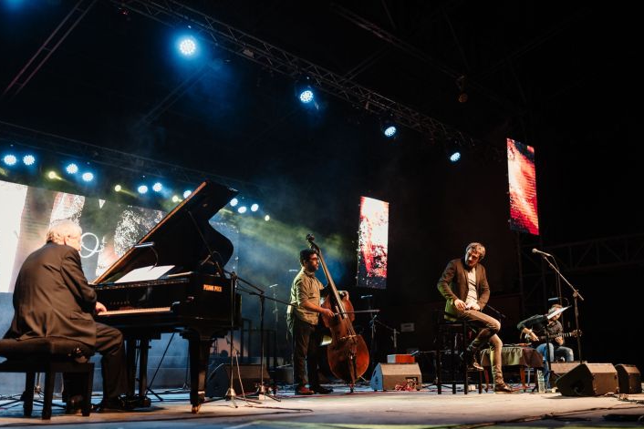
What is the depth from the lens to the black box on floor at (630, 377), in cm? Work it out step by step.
Edge pixels: (628, 364), (628, 394)
Physical size across the view ≈ 32.4 cm
Size in pixels = 394 - 364 = 30 px
Focal length ≈ 560 px
Depth = focal length * physical size / size in pixels = 560 * 32.4 / 30 = 604.8 cm
